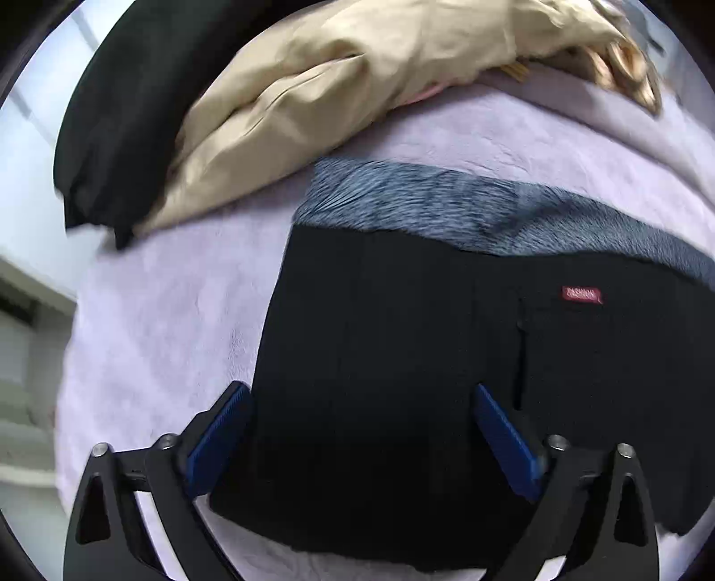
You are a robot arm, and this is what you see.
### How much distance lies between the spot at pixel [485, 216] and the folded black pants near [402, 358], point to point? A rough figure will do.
3 in

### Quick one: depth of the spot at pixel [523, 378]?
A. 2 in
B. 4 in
B.

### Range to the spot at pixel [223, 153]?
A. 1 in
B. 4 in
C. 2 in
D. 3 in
B.

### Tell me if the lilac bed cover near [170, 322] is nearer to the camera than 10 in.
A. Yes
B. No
A.

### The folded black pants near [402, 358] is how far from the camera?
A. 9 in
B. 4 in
B.

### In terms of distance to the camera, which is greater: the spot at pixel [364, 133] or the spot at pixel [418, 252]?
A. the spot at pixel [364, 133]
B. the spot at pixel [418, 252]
A.

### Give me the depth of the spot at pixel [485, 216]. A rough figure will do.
4 in

